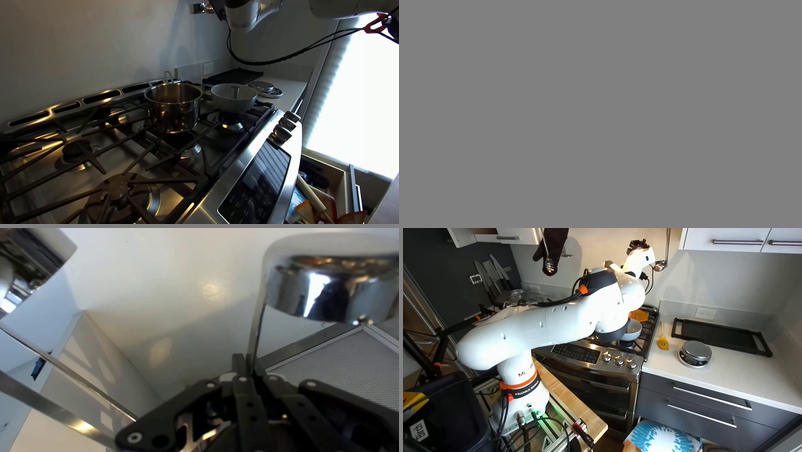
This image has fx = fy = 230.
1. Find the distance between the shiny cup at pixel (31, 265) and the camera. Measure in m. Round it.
0.13 m.
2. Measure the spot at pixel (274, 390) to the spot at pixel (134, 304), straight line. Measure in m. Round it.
0.30 m.
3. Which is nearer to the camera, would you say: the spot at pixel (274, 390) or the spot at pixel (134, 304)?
The spot at pixel (274, 390).
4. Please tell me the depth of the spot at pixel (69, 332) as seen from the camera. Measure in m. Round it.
0.31 m.
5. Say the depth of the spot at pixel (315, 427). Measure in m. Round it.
0.08 m.
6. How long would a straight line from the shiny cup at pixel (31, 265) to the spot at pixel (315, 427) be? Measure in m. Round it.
0.16 m.
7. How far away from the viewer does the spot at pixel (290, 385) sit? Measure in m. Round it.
0.12 m.
